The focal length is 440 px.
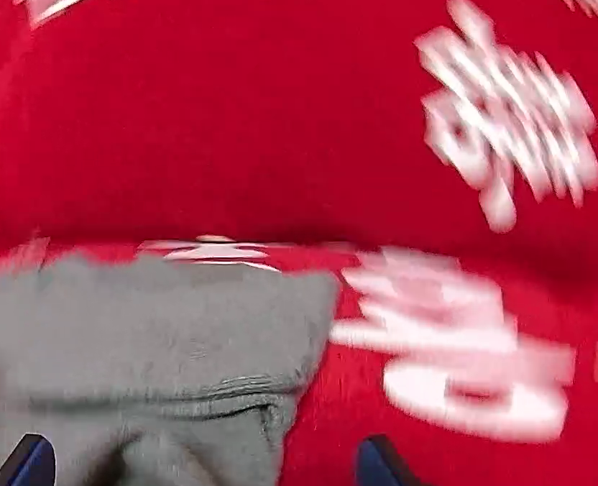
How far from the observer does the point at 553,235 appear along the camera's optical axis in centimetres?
40.0

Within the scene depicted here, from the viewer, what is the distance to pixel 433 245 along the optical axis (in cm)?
43.3

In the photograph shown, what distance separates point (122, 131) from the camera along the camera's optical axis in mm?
428

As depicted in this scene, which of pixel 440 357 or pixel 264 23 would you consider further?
pixel 264 23

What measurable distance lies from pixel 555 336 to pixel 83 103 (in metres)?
0.505

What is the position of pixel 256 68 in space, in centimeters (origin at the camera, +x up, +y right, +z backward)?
(17.0, -3.3, -40.6)

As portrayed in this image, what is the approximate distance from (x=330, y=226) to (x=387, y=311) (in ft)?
0.468

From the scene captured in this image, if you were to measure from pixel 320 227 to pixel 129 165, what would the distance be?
0.685 ft

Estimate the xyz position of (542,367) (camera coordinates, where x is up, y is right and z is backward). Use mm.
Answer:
(-75, 174, -268)

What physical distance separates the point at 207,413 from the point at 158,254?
0.849ft

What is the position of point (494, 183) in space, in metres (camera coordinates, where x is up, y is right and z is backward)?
(0.062, 0.189, -0.396)

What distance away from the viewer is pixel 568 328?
1.081ft

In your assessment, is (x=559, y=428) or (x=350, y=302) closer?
(x=559, y=428)

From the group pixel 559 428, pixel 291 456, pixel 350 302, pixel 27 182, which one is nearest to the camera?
pixel 291 456

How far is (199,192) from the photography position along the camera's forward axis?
0.445m

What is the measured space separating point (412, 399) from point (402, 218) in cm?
22.4

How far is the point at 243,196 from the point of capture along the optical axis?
44.2 cm

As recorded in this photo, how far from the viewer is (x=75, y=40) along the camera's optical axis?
42.5 centimetres

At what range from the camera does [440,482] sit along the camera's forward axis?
0.179 metres

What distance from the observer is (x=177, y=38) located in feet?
1.346

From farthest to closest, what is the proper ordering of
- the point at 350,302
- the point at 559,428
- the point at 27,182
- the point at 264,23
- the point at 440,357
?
the point at 27,182 > the point at 264,23 > the point at 350,302 > the point at 440,357 > the point at 559,428

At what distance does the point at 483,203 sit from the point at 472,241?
0.040m
